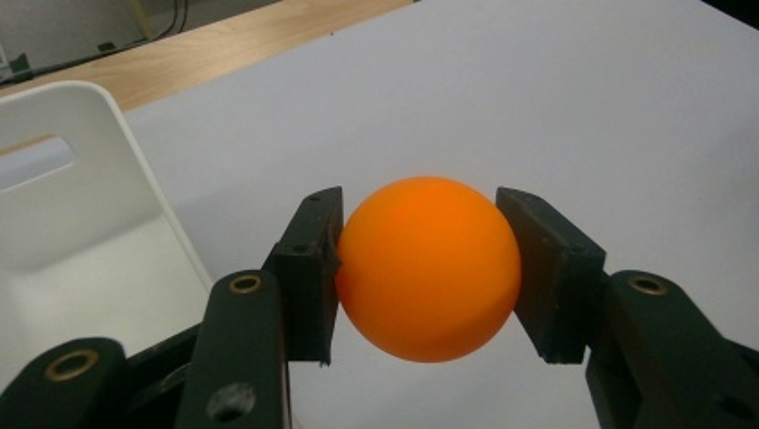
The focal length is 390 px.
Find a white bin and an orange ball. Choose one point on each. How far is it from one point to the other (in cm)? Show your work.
White bin: pixel (104, 277), depth ≈ 22.7 cm
Orange ball: pixel (430, 269), depth ≈ 7.9 cm
Difference across the image ≈ 17.4 cm
Depth difference = 22.7 − 7.9 = 14.8 cm
Straight-line distance = √(difference across the image² + depth difference²) = √(17.4² + 14.8²) = 22.8 cm
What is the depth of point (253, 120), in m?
0.30
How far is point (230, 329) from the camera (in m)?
0.06
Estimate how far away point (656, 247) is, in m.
0.27
